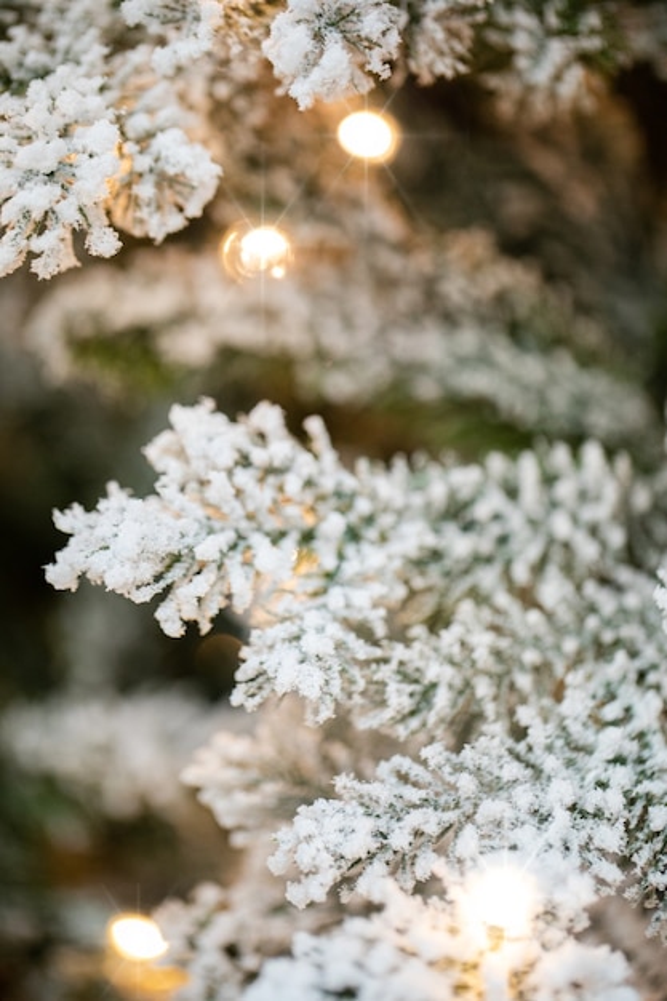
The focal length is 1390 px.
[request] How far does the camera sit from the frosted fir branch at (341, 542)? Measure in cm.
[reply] Roughly 44.8 cm from the viewpoint.
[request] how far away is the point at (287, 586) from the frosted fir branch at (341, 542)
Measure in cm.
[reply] They're about 2.5 cm apart.
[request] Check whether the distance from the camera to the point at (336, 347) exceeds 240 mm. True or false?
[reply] true
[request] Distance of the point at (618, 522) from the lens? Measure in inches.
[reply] Roughly 19.9 in.
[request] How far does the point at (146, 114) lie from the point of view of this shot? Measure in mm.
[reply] Close to 427 mm.
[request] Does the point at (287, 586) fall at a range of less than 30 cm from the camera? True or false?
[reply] false
